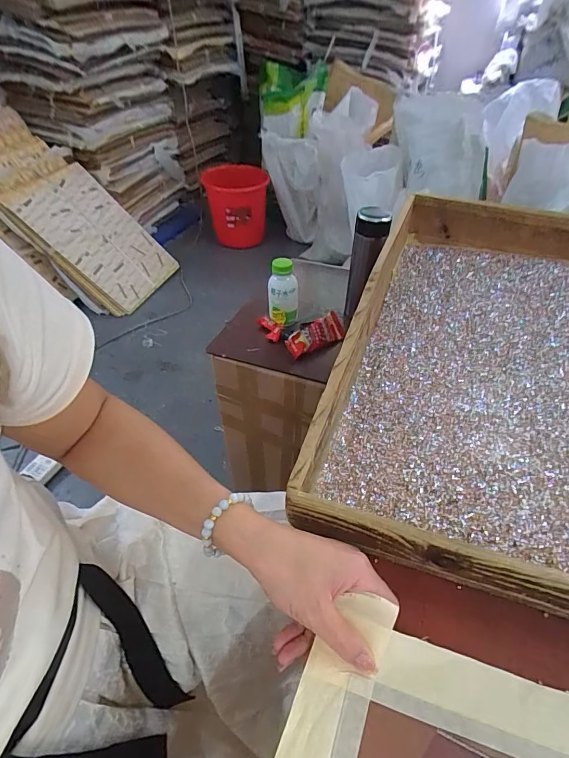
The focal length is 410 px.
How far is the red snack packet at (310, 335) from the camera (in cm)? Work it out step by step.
Edges: (285, 347), (342, 323)
Physical size ≈ 12.4 cm
Apparent size = sqrt((342 - 285)^2 + (347 - 323)^2) = 62 px
Distance from the camera = focal length * physical size / apparent size = 410 * 12.4 / 62 = 82.0 cm
